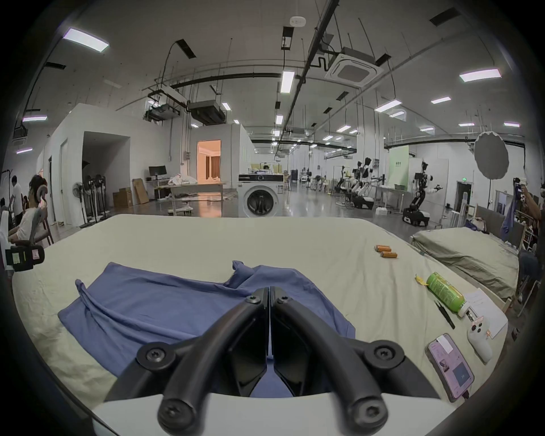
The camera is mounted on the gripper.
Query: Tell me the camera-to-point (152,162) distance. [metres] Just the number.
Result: 4.84
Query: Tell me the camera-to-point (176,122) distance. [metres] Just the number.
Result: 5.21
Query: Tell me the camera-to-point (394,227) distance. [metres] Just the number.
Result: 2.73
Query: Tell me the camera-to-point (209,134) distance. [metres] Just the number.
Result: 6.18
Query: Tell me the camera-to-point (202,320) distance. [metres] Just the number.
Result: 0.26
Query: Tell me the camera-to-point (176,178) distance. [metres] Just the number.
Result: 1.95
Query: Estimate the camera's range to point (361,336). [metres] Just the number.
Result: 0.23
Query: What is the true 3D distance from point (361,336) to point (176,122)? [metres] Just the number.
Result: 7.77
